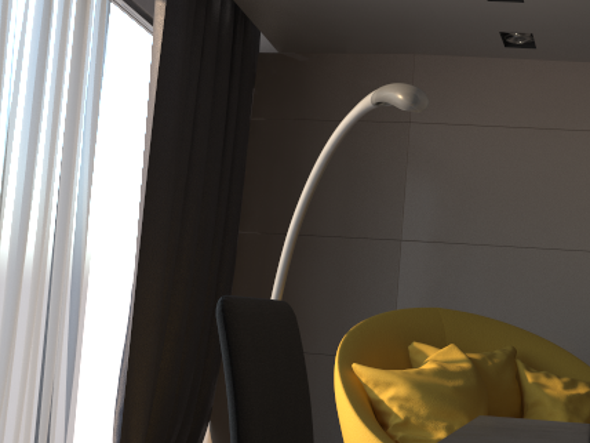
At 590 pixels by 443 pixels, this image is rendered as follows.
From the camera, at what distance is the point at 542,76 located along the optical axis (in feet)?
22.8

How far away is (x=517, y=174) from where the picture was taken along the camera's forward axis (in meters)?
6.94

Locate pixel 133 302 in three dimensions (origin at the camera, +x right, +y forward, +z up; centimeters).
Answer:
(-69, 547, -35)

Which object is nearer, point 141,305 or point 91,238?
point 141,305

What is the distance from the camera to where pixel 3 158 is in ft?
16.3

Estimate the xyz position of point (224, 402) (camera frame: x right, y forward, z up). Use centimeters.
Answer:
(-41, 745, -108)

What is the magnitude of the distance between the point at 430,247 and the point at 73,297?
2164mm

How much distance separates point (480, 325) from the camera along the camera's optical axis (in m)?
5.74

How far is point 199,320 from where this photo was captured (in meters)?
6.71

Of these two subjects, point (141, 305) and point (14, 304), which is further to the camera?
point (141, 305)

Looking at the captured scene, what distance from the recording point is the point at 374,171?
23.6 feet

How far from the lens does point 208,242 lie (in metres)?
6.71

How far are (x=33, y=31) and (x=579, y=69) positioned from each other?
318 centimetres

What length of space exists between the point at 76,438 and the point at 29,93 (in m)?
1.94

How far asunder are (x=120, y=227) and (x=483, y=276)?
2.03m

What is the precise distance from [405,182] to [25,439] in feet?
8.93

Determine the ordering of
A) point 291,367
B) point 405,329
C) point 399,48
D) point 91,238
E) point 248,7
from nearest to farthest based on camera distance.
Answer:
point 291,367
point 405,329
point 91,238
point 248,7
point 399,48

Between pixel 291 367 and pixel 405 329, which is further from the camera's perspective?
pixel 405 329

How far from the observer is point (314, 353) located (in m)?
7.54

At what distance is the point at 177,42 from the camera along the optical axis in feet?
19.2

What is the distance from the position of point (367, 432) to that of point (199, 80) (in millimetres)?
2394

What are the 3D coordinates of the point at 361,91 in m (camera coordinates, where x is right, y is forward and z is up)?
(0.40, 7.28, 0.77)

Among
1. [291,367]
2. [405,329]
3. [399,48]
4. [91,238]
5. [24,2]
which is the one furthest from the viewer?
[399,48]
